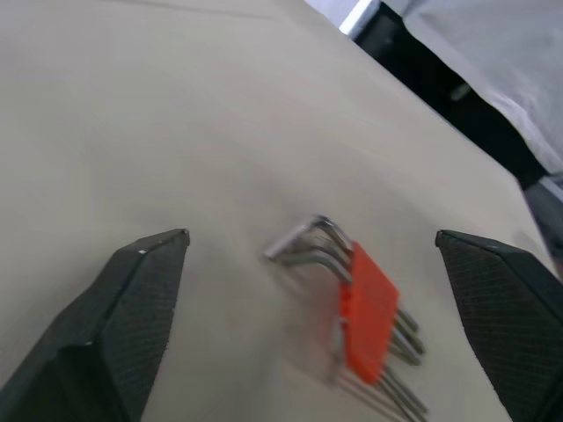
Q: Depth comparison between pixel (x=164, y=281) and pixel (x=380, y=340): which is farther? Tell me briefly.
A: Looks like pixel (x=380, y=340).
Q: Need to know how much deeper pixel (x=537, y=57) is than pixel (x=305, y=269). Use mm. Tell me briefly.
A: 412 mm farther.
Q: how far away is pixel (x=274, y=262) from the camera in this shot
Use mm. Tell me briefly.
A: Somewhere near 127 mm.
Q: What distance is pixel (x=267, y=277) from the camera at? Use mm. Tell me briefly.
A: It's about 121 mm away.
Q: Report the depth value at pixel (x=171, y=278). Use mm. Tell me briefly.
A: Pixel (x=171, y=278) sits about 83 mm away.
